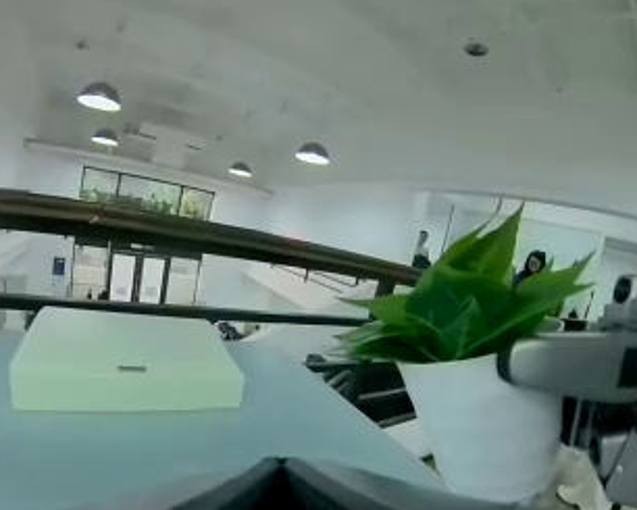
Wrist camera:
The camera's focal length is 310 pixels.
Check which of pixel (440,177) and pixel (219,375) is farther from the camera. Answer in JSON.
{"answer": "pixel (440,177)"}

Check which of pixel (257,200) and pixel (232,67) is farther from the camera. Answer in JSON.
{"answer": "pixel (257,200)"}

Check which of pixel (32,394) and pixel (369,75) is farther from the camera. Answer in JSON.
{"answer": "pixel (369,75)"}

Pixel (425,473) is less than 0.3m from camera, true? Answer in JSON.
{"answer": false}

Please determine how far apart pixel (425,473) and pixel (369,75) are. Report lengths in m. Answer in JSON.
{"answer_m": 4.92}

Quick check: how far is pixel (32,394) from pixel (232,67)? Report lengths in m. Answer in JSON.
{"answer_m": 5.39}

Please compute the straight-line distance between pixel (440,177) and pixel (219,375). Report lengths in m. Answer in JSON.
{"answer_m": 4.54}

